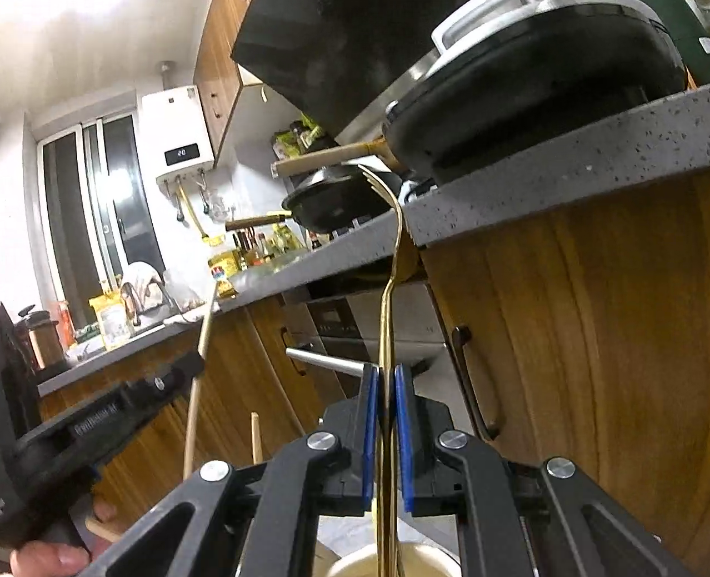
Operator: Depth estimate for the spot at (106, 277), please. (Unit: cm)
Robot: 157.8 cm.
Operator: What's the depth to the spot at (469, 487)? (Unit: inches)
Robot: About 2.4 in from the camera.
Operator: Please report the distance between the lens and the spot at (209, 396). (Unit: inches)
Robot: I'd estimate 47.0 in.
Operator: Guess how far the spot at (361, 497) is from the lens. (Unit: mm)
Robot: I'd estimate 63 mm.
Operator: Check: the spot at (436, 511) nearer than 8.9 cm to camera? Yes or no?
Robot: Yes
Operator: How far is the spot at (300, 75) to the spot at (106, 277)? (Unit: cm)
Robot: It's about 149.9 cm.
